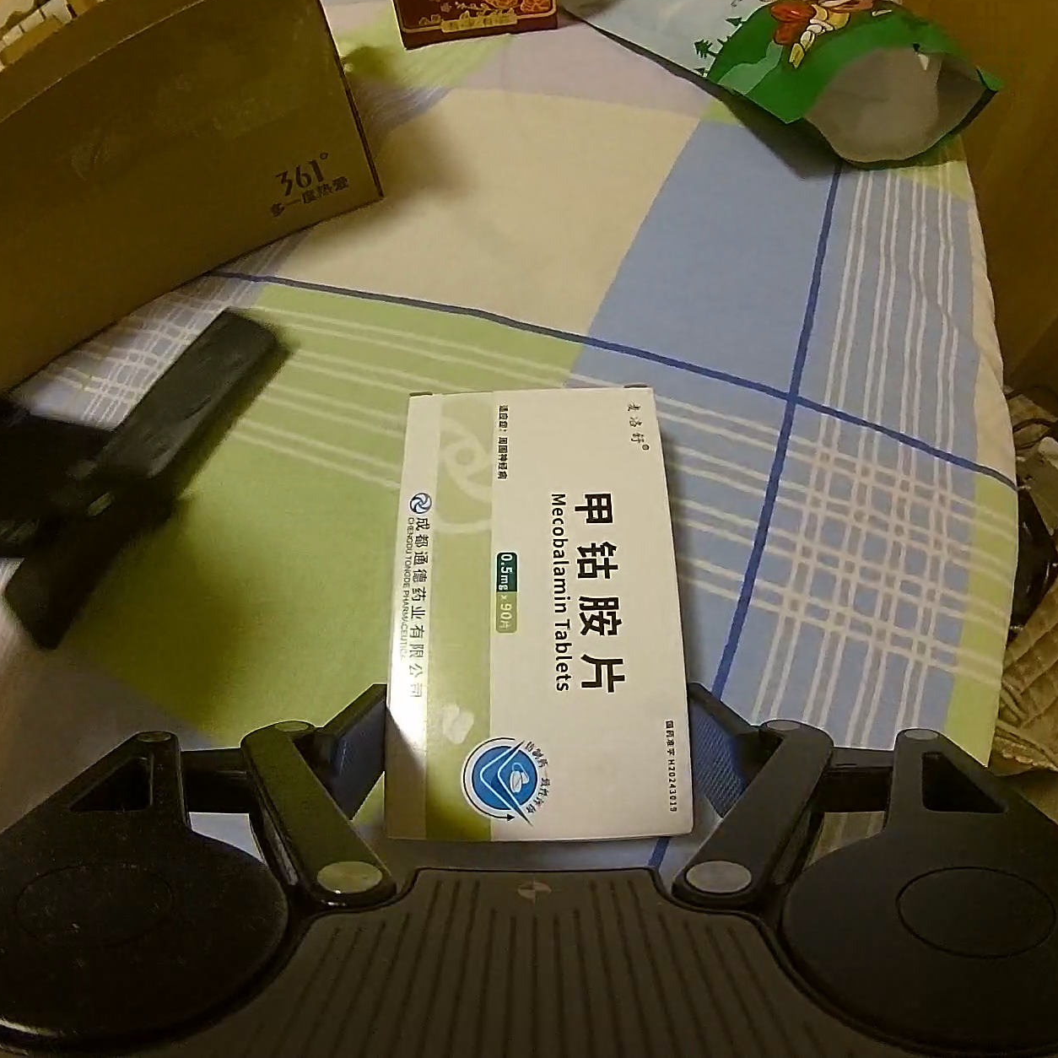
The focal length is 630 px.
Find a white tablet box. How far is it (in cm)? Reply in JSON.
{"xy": [538, 621], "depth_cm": 13.5}
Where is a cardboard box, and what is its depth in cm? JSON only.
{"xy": [137, 190], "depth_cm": 19.5}
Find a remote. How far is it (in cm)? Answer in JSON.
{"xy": [196, 402], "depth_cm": 20.7}
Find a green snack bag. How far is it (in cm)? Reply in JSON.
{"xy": [855, 71], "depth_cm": 19.5}
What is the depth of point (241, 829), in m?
0.147
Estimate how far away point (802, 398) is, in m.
0.198
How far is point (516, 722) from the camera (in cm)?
12.7
